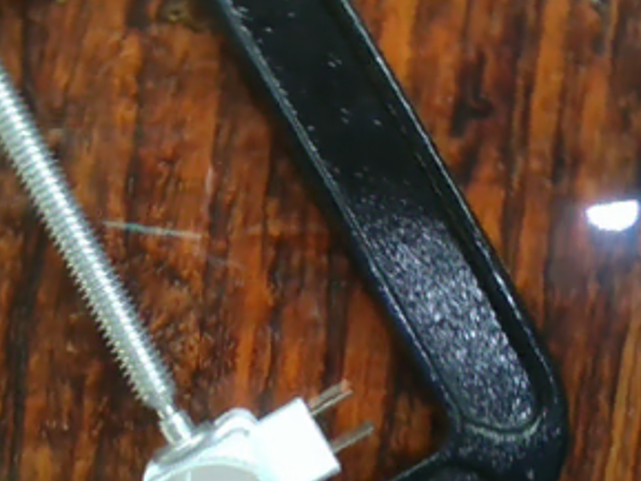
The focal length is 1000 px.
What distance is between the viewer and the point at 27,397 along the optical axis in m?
0.355

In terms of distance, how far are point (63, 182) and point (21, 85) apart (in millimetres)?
46

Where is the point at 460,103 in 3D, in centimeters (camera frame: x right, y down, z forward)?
(4.9, -4.9, 36.4)

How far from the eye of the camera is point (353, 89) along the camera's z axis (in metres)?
0.352

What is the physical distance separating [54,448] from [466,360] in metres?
0.151

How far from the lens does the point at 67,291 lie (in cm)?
35.5

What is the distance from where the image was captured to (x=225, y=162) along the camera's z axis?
0.359 metres

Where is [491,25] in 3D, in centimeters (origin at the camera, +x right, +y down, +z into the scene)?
(6.0, -7.6, 36.5)

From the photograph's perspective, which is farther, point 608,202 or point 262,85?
point 608,202

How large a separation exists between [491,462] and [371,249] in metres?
0.084

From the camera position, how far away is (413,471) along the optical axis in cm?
34.0

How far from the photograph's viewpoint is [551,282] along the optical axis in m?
0.366

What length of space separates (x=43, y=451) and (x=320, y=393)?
10.3cm

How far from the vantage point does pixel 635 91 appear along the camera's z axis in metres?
0.368

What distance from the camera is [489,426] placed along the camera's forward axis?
0.350 meters
